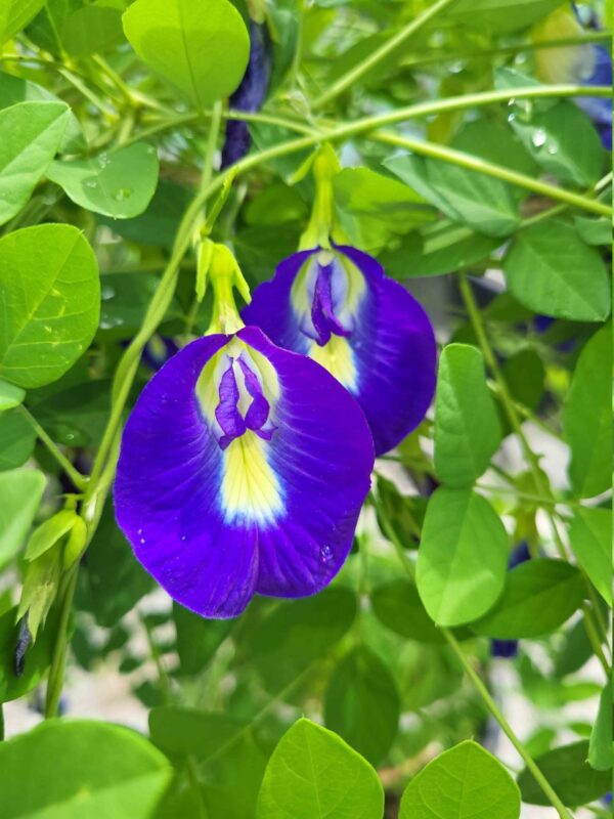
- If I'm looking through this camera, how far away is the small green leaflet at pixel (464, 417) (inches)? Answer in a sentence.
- The z-distance from the camera to the small green leaflet at pixel (464, 417) is 9.7in.
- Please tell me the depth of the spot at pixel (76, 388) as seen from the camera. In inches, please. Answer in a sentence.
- From the viewpoint of this photo, the spot at pixel (76, 388) is 10.8in away.
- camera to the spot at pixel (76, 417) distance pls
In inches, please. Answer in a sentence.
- From where the picture was taken, the spot at pixel (76, 417) is about 10.8in away.
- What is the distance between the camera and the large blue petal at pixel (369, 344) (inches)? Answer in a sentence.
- The distance between the lens and the large blue petal at pixel (369, 344) is 10.3in.
